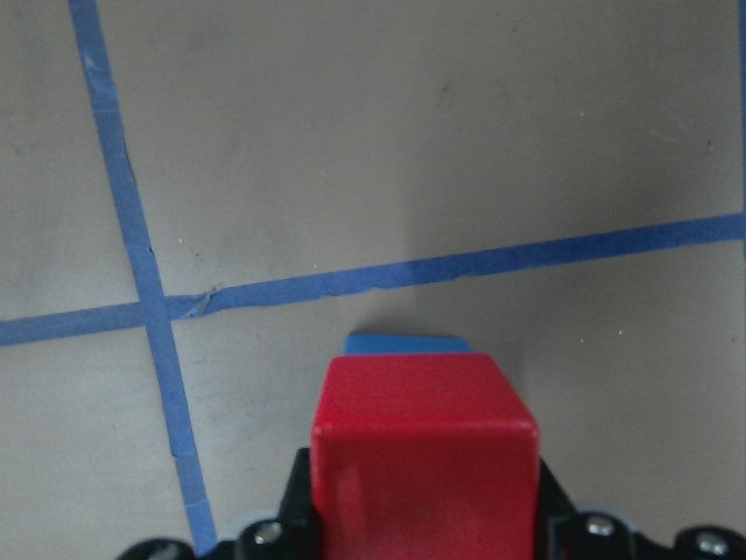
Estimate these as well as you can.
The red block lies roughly 5.0 cm from the fingertips.
